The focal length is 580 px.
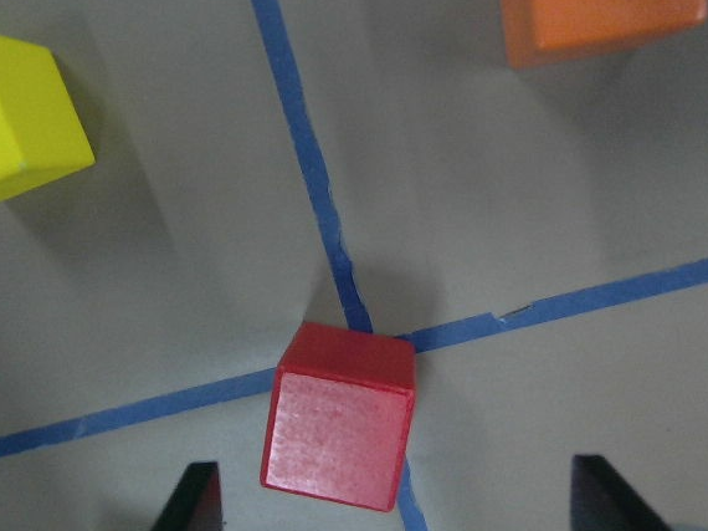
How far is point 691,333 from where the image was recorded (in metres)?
0.23

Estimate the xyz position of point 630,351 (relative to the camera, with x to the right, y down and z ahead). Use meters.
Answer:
(0.113, 0.035, 0.237)

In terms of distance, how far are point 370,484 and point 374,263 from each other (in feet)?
0.28

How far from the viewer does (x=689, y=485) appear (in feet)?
0.81

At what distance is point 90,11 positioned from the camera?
0.737 ft

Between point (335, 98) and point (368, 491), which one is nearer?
point (368, 491)

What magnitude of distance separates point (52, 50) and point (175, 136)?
0.06 m

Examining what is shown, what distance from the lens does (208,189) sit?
0.24 m

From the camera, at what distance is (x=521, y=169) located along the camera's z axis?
0.23 metres

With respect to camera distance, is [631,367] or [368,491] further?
[631,367]

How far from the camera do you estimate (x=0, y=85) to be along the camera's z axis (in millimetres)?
190

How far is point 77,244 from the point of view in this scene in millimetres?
246

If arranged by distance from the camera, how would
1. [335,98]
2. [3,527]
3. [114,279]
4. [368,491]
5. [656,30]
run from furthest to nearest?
[3,527] → [114,279] → [335,98] → [368,491] → [656,30]

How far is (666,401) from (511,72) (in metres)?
0.15

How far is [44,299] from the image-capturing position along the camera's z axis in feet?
0.83

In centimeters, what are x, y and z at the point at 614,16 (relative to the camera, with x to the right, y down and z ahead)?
(7.5, -7.2, 16.7)

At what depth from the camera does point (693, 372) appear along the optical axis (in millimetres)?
237

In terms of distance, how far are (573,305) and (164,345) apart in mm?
174

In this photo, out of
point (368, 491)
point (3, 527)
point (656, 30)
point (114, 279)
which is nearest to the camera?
point (656, 30)

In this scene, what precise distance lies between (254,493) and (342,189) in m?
0.14

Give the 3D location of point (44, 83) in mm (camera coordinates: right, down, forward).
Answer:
(-116, -68, 214)

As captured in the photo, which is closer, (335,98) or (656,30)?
(656,30)

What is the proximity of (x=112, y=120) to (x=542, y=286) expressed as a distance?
0.612 ft
